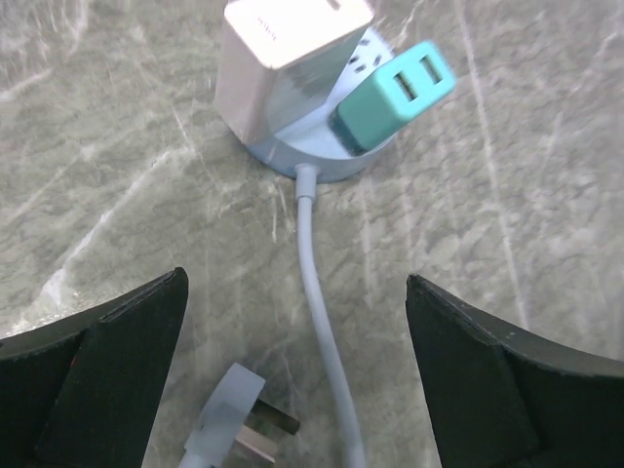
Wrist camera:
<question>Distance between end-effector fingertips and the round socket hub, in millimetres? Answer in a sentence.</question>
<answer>Right now, the round socket hub is 75 millimetres from the gripper tips.</answer>
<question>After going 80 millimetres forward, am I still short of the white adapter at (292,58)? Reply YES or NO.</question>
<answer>NO</answer>
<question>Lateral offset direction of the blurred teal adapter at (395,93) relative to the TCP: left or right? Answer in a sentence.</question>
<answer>To bring the tool in line with the blurred teal adapter at (395,93), nudge it right.</answer>
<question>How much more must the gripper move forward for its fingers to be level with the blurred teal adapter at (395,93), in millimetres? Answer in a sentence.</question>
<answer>In the pointing direction, the distance still to close between the jaws and the blurred teal adapter at (395,93) is 62 millimetres.</answer>
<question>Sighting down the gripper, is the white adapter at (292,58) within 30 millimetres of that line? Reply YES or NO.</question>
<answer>NO</answer>
